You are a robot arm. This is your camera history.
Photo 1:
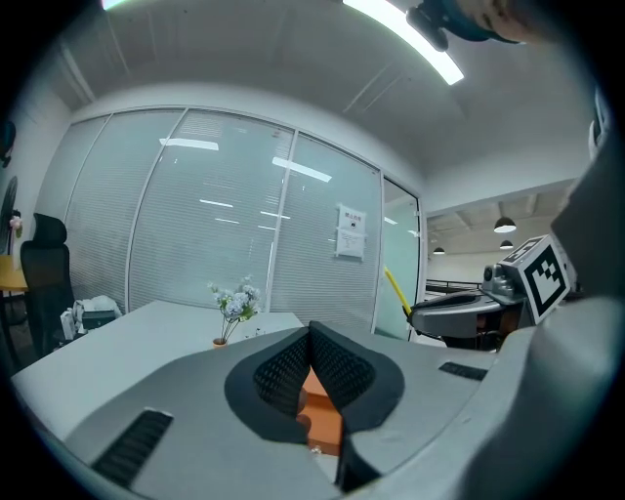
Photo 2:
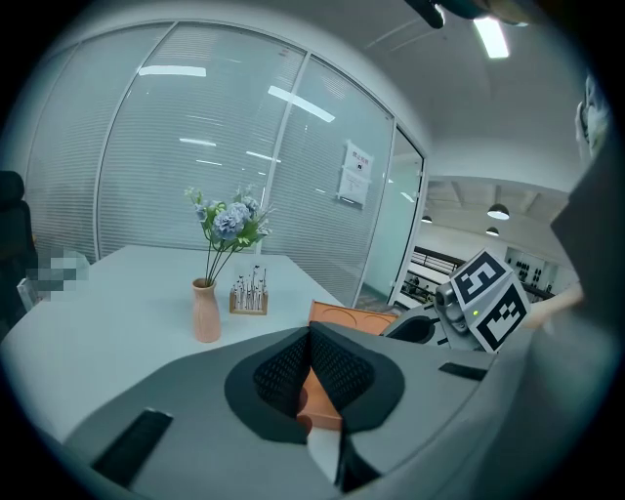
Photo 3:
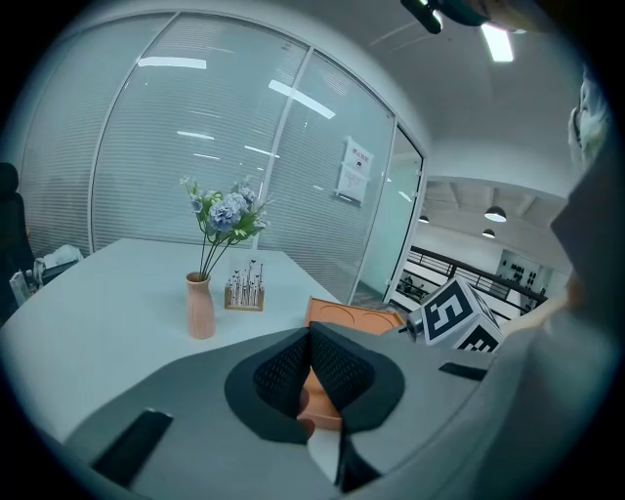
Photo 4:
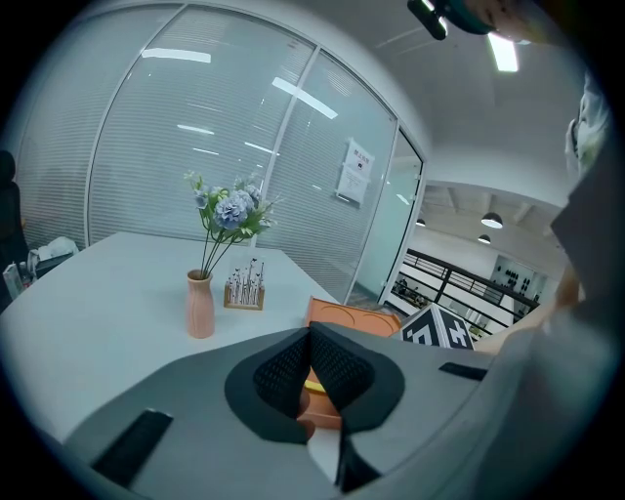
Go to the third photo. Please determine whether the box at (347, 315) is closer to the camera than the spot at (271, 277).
Yes.
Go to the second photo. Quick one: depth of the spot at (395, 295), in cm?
Around 211 cm.
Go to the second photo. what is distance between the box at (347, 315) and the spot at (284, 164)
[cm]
My estimate is 93 cm.
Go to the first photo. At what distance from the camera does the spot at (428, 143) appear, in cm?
Roughly 196 cm.
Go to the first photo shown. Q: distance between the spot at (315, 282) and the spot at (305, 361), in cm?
Close to 115 cm.
